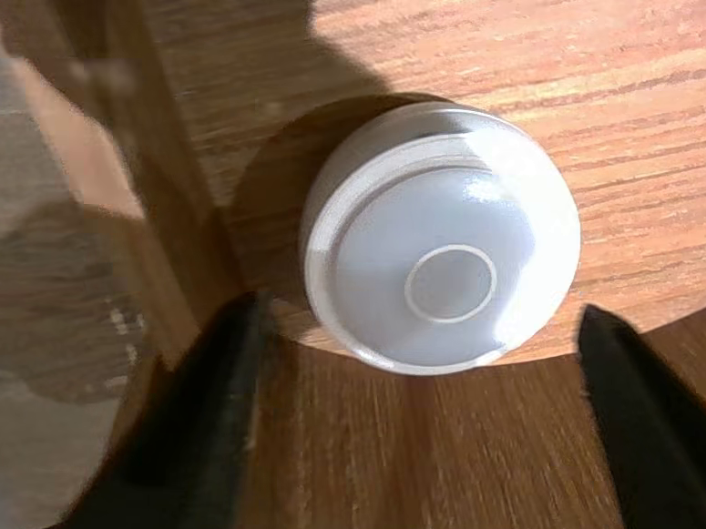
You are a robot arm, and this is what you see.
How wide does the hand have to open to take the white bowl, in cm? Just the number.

7.6

